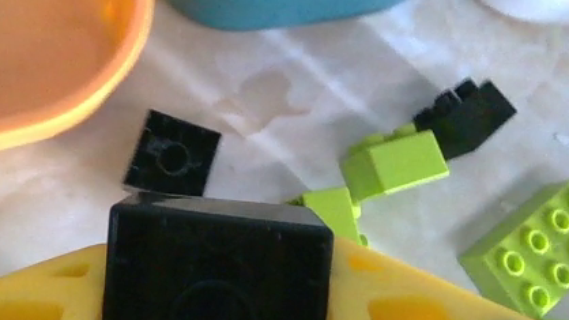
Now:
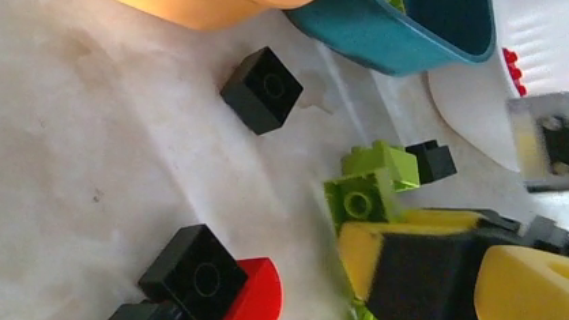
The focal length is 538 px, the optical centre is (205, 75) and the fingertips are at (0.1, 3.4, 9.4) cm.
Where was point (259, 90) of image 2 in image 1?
[150, 179]
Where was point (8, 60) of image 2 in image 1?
out of view
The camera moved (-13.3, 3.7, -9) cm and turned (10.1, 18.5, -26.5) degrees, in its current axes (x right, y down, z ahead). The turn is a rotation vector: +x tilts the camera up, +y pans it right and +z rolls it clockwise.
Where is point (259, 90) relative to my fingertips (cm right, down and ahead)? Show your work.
Match in image 1: (150, 179)
Lens distortion: small
With the camera's turn undone = (150, 179) rotated by (-10.1, -18.5, 26.5) degrees = (-113, 210)
Parallax in x = -113 - 259 = -372 px
Pixels from centre = -113 - 205 = -318 px
Depth = (focal length * move right - pixels from centre * move ahead) / parallax = (538 * (-13.3) - (-318) * (-9)) / (-372) = (-7155.4 - 2862) / (-372) = -10017.4 / (-372) = 26.9 cm
Right of the camera = (x - centre x) * depth / focal length = (259 - 205) * 26.9 / 538 = 2.7 cm
Down from the camera = (y - centre y) * depth / focal length = (90 - 75) * 26.9 / 538 = 0.8 cm
Offset = (right, down, depth) - fingertips = (2.7, 0.8, 26.9) - (0.1, 3.4, 9.4) = (2.6, -2.6, 17.5) cm
Between the fingers? no
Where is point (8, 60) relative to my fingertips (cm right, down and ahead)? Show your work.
Match in image 1: out of view, so can't triangulate
Depth: about 22.1 cm
Right of the camera = (x - centre x) * depth / focal length = (8 - 205) * 22.1 / 538 = -8.1 cm
Down from the camera = (y - centre y) * depth / focal length = (60 - 75) * 22.1 / 538 = -0.6 cm
Offset = (right, down, depth) - fingertips = (-8.1, -0.6, 22.1) - (0.1, 3.4, 9.4) = (-8.2, -4.0, 12.7) cm
Between the fingers? no
